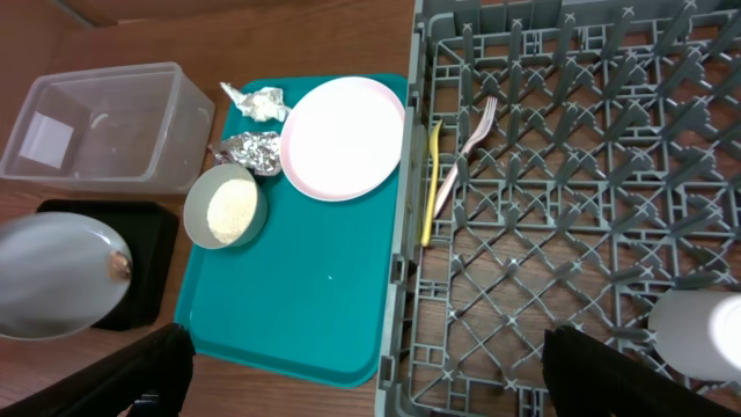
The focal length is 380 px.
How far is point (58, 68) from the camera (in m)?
0.799
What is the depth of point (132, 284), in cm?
56.4
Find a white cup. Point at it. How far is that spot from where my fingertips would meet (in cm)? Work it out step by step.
Where the fingertips would meet: at (366, 344), depth: about 9.5 cm
White cup: at (695, 330), depth: about 28.3 cm
Forward = object depth - fingertip depth = 28.3 - 9.5 = 18.8 cm
Right of the fingertips: about 25.0 cm
Down from the fingertips: about 5.9 cm
Distance = sqrt(forward^2 + right^2 + down^2) = sqrt(18.8^2 + 25.0^2 + 5.9^2) = 31.8 cm
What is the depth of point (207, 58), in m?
0.671
